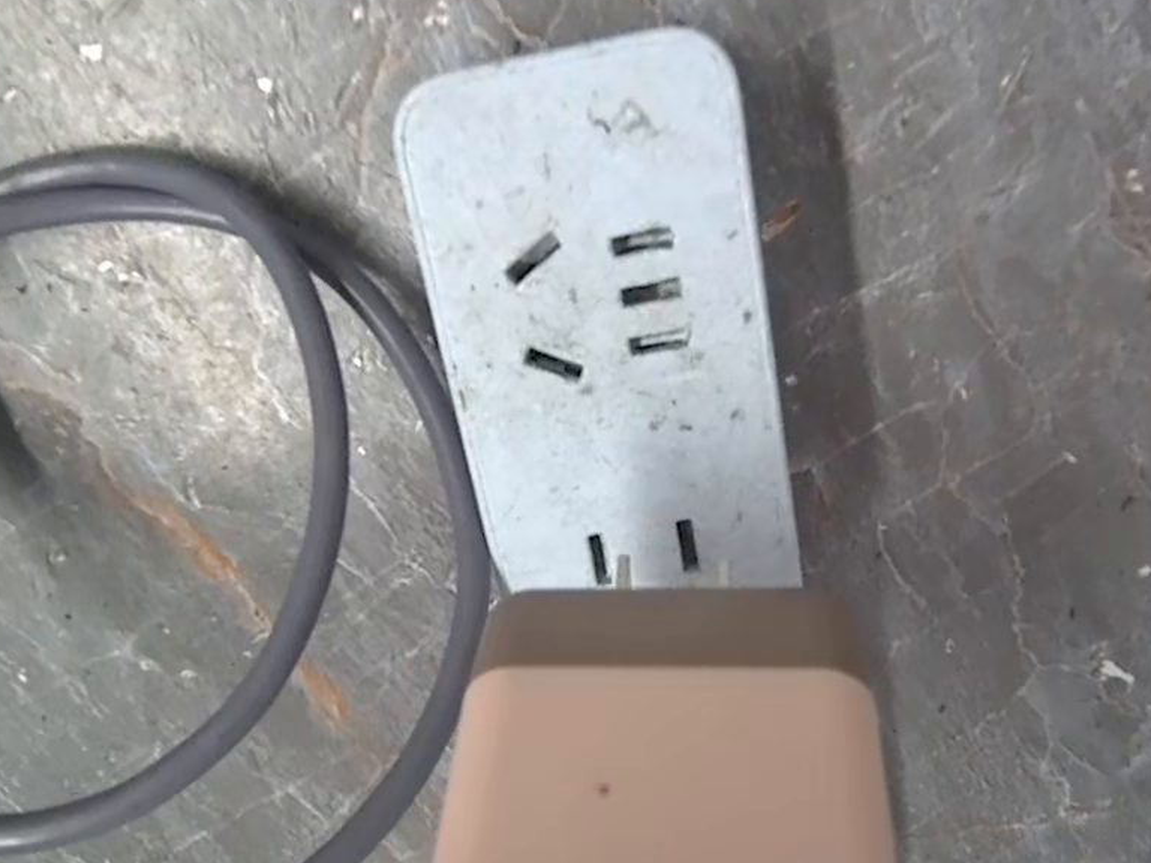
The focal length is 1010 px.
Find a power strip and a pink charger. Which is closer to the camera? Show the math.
Power strip: at (601, 279), depth ≈ 13.1 cm
Pink charger: at (655, 838), depth ≈ 8.5 cm
Comparison: 8.5 < 13.1
Answer: pink charger
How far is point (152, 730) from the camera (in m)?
0.19
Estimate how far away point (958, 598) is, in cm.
17.9
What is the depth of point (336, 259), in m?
0.15
